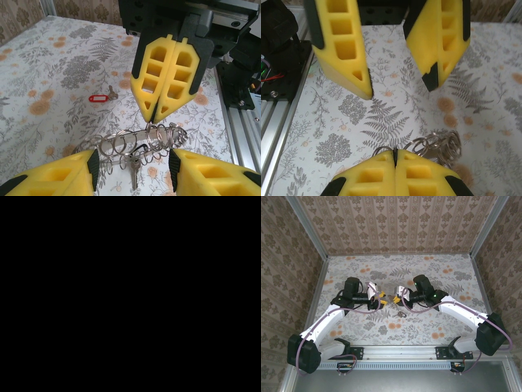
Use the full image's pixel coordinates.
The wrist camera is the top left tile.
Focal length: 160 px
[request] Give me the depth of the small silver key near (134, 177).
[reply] 279 mm
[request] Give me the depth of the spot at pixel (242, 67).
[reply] 406 mm
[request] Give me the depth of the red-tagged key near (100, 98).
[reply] 398 mm
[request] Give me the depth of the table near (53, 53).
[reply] 519 mm
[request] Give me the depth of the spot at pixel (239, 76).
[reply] 420 mm
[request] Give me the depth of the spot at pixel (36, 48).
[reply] 532 mm
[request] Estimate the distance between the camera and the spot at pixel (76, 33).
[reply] 616 mm
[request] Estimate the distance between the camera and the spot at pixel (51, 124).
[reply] 342 mm
